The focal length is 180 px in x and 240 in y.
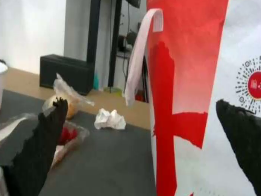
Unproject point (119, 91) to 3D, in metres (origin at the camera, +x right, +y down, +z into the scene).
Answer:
(-0.071, -0.031, 1.180)

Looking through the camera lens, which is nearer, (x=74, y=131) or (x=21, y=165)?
(x=21, y=165)

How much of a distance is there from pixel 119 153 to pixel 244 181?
292mm

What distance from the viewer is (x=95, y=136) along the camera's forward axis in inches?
19.36

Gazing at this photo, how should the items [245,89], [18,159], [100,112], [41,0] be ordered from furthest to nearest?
1. [41,0]
2. [100,112]
3. [245,89]
4. [18,159]

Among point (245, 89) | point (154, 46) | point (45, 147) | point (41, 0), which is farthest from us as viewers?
point (41, 0)

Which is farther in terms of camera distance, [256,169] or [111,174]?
[111,174]

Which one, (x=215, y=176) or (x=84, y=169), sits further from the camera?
(x=84, y=169)

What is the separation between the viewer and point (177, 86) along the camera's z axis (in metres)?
0.233

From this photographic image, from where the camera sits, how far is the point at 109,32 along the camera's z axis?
1.422 m

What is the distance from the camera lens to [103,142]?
481mm

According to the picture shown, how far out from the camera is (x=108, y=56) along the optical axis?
4.892ft

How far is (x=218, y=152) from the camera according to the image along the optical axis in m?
0.207

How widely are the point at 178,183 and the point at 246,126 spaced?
0.506 ft

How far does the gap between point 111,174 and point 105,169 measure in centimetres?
1.9

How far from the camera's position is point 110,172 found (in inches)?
15.14

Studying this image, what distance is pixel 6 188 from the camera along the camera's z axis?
2.74 inches

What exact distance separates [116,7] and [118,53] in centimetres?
61.6

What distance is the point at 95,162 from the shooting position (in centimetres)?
40.2

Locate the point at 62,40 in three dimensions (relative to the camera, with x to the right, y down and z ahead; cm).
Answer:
(-33.0, -20.8, 88.5)

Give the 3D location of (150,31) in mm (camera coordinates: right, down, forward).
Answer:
(31, -76, 286)

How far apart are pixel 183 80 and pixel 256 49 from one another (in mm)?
78

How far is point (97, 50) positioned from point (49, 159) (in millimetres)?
1176
